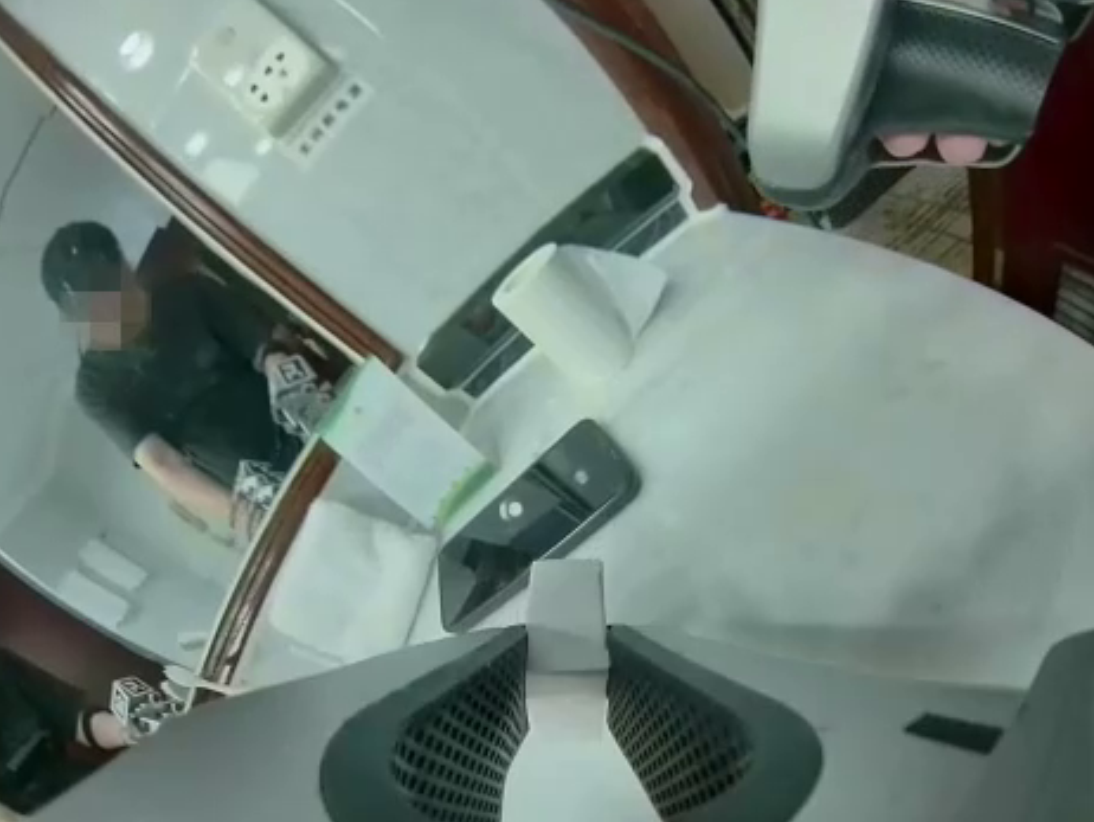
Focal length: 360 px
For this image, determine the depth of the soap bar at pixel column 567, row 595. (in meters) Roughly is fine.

0.11 m.

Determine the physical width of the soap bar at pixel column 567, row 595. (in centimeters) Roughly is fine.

3 cm.

